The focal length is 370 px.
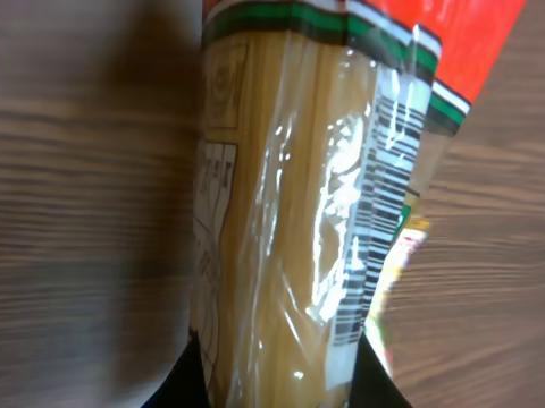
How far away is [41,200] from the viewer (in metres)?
0.16

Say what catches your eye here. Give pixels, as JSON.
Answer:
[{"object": "pack", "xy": [288, 204]}]

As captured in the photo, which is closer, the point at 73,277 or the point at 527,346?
the point at 73,277

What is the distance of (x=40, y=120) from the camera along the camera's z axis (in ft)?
0.51

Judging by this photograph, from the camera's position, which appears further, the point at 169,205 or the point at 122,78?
the point at 169,205

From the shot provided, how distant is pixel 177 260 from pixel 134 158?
56mm

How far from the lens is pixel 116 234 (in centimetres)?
17.6

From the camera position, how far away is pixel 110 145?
16.6 cm

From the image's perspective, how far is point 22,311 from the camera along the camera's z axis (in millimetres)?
169

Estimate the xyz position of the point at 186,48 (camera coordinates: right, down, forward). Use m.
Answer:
(-0.039, -0.071, 0.167)

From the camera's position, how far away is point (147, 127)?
0.555 feet

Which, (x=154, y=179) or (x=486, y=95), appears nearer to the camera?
(x=154, y=179)

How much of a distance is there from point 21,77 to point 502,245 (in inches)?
12.19

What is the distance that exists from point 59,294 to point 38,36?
0.11m

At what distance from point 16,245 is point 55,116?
6.1cm

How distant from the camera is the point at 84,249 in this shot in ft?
0.57

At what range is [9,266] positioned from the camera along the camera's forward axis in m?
0.16

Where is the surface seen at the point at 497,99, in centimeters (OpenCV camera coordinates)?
(14.4, -6.7, 23.7)
